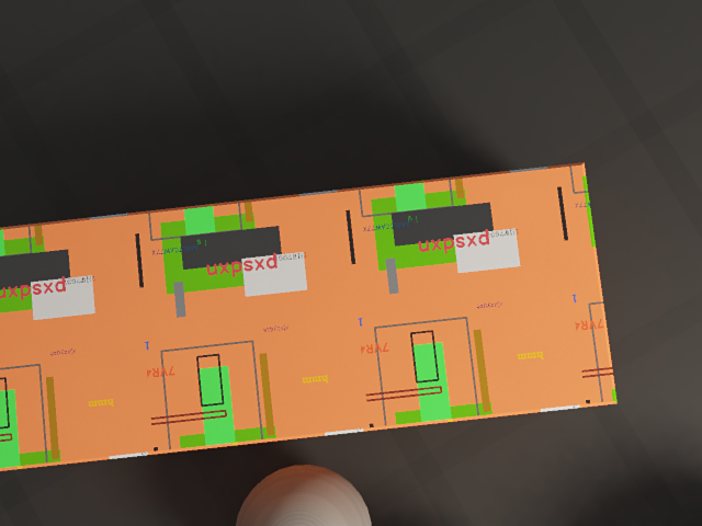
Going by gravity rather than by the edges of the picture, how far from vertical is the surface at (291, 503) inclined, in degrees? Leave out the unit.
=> 53
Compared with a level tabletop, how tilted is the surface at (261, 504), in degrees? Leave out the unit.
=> 51
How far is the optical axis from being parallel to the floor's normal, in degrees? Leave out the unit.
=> 6
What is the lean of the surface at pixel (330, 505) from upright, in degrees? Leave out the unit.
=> 47
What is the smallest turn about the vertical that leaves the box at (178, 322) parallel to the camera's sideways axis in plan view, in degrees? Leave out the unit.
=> 6
